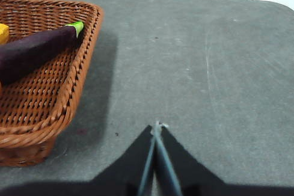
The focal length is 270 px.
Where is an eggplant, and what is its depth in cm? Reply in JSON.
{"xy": [25, 53], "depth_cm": 30.9}
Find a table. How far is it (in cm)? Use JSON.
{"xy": [232, 86], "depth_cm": 38.0}
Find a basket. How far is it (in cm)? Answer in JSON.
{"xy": [82, 63], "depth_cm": 28.9}
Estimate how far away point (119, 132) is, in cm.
28.5
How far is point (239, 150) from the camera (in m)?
0.283
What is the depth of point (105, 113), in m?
0.307
